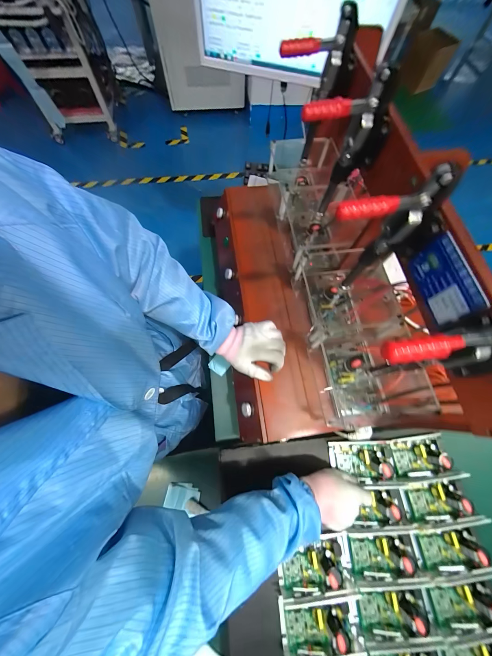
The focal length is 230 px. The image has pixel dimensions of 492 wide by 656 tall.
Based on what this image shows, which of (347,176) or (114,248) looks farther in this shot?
(347,176)

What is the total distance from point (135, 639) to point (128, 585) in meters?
0.041

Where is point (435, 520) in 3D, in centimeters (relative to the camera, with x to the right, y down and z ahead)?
(36.1, 36.6, 43.7)

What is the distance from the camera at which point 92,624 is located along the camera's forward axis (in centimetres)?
18.0

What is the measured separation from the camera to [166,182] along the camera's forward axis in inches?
74.50

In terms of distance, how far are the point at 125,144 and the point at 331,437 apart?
9.252ft

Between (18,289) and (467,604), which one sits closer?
(18,289)

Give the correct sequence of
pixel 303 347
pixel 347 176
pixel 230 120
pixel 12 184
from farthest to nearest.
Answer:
pixel 230 120 > pixel 303 347 > pixel 347 176 > pixel 12 184

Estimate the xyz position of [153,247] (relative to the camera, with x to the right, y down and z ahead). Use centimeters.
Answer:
(-14.0, -12.3, 34.9)

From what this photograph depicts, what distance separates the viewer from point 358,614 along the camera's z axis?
0.414 meters

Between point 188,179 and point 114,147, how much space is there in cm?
93.1

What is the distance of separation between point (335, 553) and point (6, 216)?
0.653 metres

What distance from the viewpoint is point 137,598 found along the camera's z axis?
0.200 m

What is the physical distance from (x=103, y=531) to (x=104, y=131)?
290.6 centimetres

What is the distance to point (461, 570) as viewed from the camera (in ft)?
1.344

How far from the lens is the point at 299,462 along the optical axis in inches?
19.26

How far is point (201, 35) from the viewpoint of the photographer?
0.572 m

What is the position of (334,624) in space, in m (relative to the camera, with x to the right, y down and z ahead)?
(0.147, 0.491, 0.381)

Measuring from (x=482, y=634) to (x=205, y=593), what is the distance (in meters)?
0.500

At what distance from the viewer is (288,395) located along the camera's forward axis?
464mm

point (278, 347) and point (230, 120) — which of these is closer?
point (278, 347)

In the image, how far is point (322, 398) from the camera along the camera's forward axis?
453mm

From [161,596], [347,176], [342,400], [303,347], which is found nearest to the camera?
[161,596]
